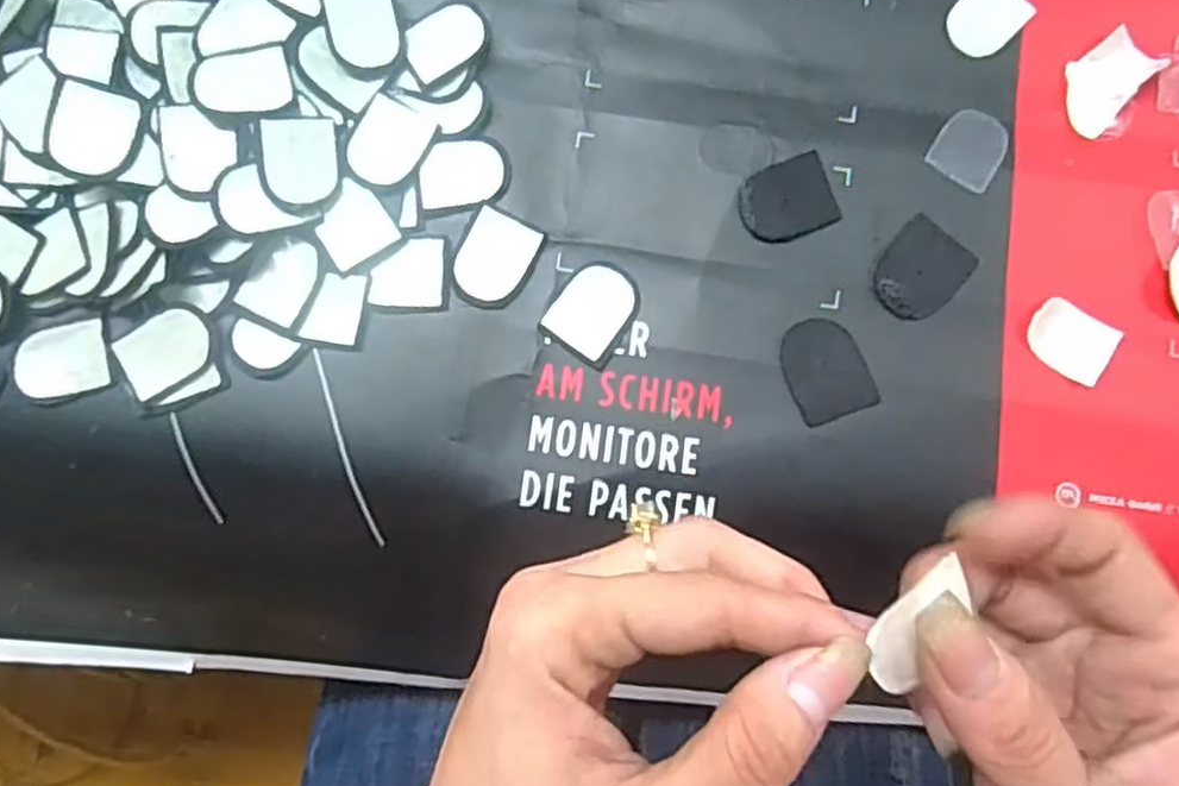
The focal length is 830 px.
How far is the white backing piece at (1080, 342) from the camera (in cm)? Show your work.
Edges: (1031, 318), (1110, 363)
Physical size ~ 3.2 cm
Size in pixels = sqrt((1110 - 1031)**2 + (363 - 318)**2) = 91 px
Depth = focal length * physical size / size in pixels = 830 * 3.2 / 91 = 29.2 cm
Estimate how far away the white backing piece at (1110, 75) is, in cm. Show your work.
Edges: (1135, 44), (1068, 121)
Physical size ~ 3.8 cm
Size in pixels = sqrt((1135 - 1068)**2 + (121 - 44)**2) = 102 px
Depth = focal length * physical size / size in pixels = 830 * 3.8 / 102 = 30.9 cm
